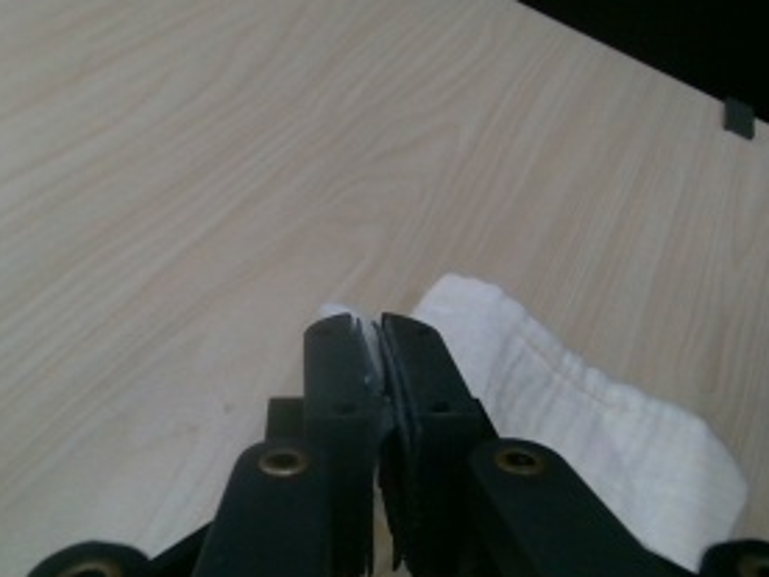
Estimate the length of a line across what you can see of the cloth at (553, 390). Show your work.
Physical size ≈ 14.6 cm
Opposite edges: (427, 293), (731, 528)
Apparent size = √((731 - 427)² + (528 - 293)²) = 384 px
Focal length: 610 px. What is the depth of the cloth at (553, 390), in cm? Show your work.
Depth = focal length · physical size / apparent size = 610 · 14.6 / 384 = 23.2 cm
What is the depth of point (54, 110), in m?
0.288
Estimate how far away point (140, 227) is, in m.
0.256
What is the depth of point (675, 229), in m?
0.331
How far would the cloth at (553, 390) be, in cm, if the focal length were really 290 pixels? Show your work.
Depth = focal length · physical size / apparent size = 290 · 14.6 / 384 = 11.0 cm
